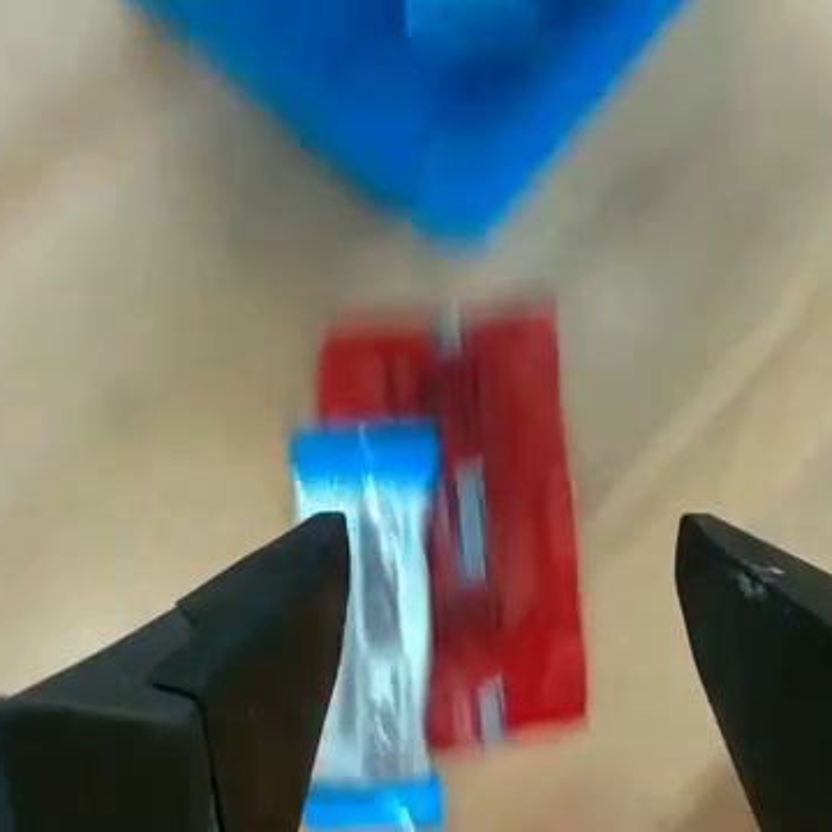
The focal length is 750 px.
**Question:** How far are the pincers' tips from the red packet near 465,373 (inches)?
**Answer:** 3.2 inches

